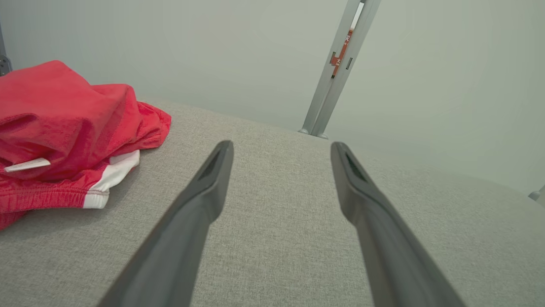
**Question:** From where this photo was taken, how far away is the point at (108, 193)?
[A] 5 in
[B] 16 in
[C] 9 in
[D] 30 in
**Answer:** C

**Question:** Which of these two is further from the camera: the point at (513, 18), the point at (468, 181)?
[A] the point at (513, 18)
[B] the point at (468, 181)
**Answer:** A

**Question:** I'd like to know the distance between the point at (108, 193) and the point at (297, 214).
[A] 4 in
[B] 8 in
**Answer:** B

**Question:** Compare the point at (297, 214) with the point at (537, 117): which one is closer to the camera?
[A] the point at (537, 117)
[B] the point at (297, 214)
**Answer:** B

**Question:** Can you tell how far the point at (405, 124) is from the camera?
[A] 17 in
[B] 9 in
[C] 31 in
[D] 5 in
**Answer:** C

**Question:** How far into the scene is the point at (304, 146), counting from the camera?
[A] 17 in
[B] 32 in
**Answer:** A

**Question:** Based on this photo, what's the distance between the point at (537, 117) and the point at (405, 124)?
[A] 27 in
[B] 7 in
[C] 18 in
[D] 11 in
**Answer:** C

